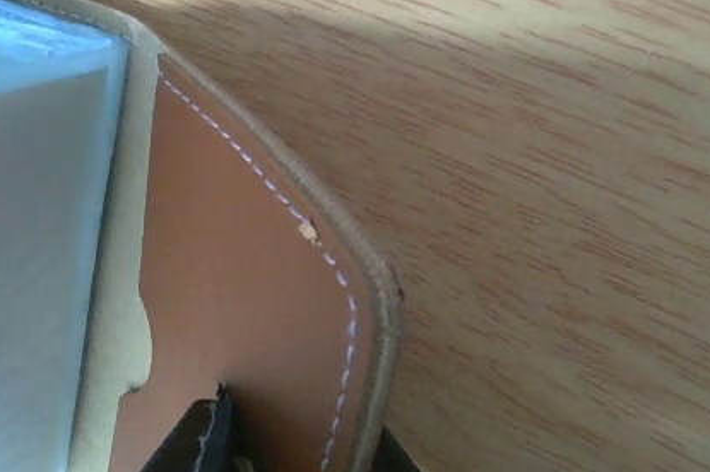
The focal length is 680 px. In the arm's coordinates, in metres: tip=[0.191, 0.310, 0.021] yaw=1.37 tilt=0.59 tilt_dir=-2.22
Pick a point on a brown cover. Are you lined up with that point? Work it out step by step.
Brown cover: pixel (271, 300)
Going straight down, the gripper lands at: (280, 435)
Error right in the picture ≈ 0.001 m
Error up in the picture ≈ 0.023 m
Picture right, in the arm's axes = (cos(yaw), sin(yaw)) = (cos(1.37), sin(1.37)) = (0.199, 0.980)
Picture up, in the arm's axes = (-sin(yaw), cos(yaw)) = (-0.980, 0.199)
Move = error right · picture right + error up · picture up = 0.001 · (0.199, 0.980) + 0.023 · (-0.980, 0.199) = (-0.022, 0.006) m
New position = tip + move = (0.191, 0.310) + (-0.022, 0.006) = (0.169, 0.316) m
Length of the move = √((-0.022)² + 0.006²) = 0.023 m
Lined up (within 0.02 m)? 0.023 ≥ 0.02, so no
